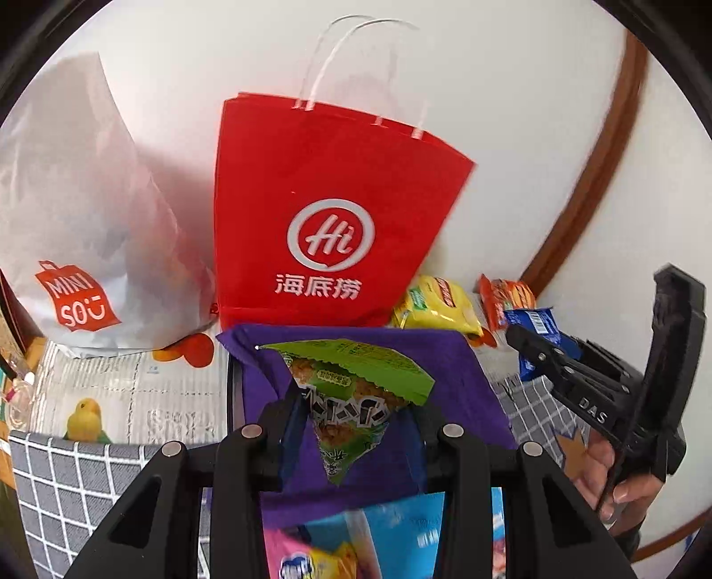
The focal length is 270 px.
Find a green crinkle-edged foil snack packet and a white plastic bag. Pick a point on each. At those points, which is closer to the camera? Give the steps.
Green crinkle-edged foil snack packet: at (352, 385), depth ≈ 9.0 cm
White plastic bag: at (134, 268), depth ≈ 17.8 cm
Comparison: 9.0 < 17.8
Closer: green crinkle-edged foil snack packet
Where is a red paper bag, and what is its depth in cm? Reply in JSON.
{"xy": [334, 201], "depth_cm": 23.0}
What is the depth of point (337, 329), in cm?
34.0
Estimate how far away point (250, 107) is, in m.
0.147
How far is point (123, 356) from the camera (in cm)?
24.7
